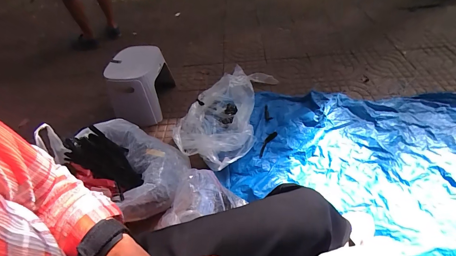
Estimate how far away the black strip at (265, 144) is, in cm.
101.6
